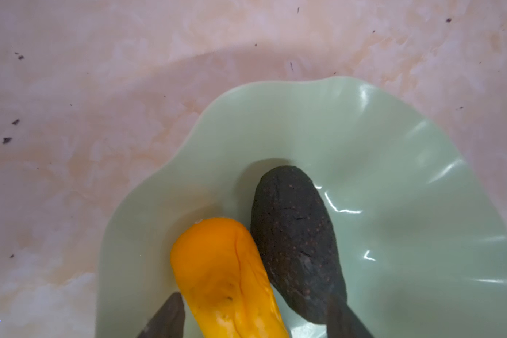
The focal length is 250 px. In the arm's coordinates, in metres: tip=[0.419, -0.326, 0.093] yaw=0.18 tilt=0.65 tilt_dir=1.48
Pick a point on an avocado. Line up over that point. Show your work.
Avocado: pixel (294, 244)
Going straight down, the gripper lands at: (240, 285)
Gap right in the image ~ 0.030 m
Gap up in the image ~ 0.017 m
Image right, in the arm's axes = (cos(yaw), sin(yaw)) = (cos(0.18), sin(0.18)) = (0.984, 0.179)
Image up, in the arm's axes = (-sin(yaw), cos(yaw)) = (-0.179, 0.984)
Move = gap right * image right + gap up * image up = 0.030 * (0.984, 0.179) + 0.017 * (-0.179, 0.984) = (0.026, 0.022) m
Goal = tip + move = (0.419, -0.326) + (0.026, 0.022) = (0.445, -0.304) m
Length of the move = sqrt(0.026**2 + 0.022**2) = 0.034 m
Already lined up (within 0.02 m)? 0.034 >= 0.02, so no
